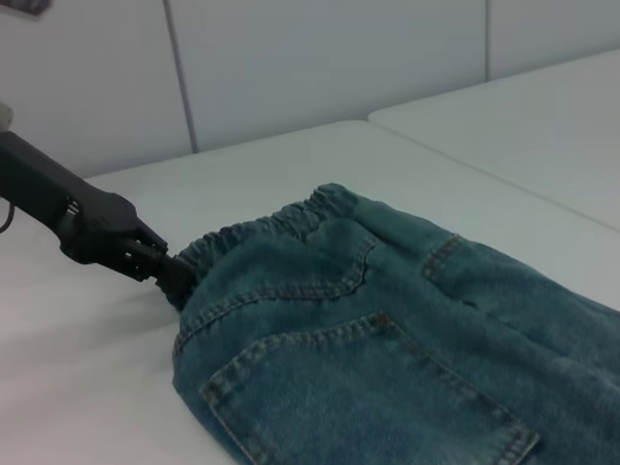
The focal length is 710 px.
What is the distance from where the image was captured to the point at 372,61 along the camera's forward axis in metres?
0.85

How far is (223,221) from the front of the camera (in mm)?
610

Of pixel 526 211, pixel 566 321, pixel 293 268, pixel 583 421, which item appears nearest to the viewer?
pixel 583 421

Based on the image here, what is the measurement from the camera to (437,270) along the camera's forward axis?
0.43 metres

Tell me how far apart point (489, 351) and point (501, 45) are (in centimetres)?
64.2

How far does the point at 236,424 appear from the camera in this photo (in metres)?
0.35

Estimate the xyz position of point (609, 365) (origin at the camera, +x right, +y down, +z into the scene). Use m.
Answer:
(0.147, 0.065, 0.349)

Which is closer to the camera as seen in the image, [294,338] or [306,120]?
[294,338]

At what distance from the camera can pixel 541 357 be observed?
351 millimetres

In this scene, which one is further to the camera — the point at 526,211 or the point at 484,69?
the point at 484,69

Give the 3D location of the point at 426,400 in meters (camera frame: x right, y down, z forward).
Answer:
(0.057, 0.082, 0.351)

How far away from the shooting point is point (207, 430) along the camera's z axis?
1.204 ft

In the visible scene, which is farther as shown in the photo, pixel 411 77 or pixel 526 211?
pixel 411 77

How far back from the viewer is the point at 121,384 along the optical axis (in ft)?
1.36

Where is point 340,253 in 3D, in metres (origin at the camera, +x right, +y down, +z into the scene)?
(0.020, 0.014, 0.472)

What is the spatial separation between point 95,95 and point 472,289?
47.7 centimetres

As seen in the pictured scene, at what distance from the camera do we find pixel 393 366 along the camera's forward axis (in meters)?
0.37

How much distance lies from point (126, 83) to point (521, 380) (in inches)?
21.16

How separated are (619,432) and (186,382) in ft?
0.71

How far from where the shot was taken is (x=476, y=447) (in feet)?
1.06

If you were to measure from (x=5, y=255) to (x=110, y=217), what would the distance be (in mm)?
188

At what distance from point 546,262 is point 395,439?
21.4 cm

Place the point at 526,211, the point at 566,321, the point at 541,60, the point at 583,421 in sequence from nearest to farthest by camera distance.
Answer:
the point at 583,421
the point at 566,321
the point at 526,211
the point at 541,60
